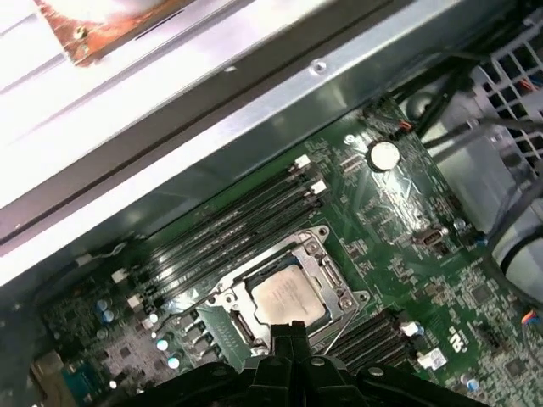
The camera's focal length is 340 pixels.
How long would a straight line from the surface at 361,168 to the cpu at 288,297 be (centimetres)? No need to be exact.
around 11cm

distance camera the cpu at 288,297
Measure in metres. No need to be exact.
around 0.23m

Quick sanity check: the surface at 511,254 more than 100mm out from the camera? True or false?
true

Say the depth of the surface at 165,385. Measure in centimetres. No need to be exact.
around 10cm

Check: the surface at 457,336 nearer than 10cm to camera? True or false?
false

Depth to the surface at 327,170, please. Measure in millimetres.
around 244mm

